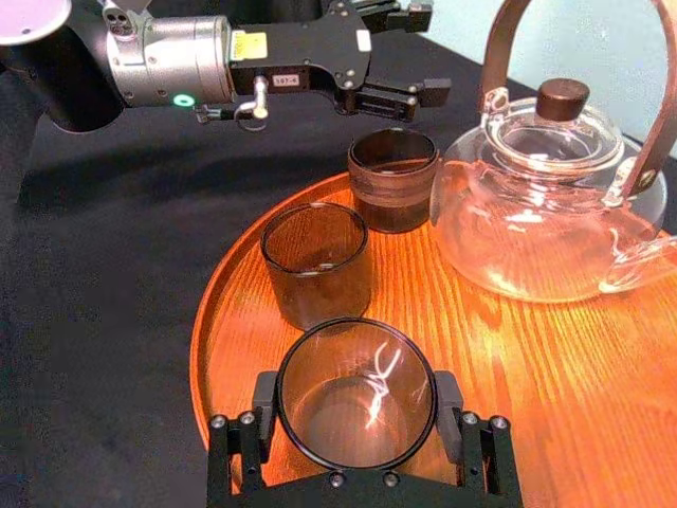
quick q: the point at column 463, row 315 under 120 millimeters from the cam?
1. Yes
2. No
2.
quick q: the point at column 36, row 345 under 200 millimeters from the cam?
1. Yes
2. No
2.
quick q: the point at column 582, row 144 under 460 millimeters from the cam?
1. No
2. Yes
2.
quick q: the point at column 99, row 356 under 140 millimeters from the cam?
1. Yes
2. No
2.
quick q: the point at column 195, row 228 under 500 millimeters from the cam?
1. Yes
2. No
1.
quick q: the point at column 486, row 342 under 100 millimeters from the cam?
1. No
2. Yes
1.
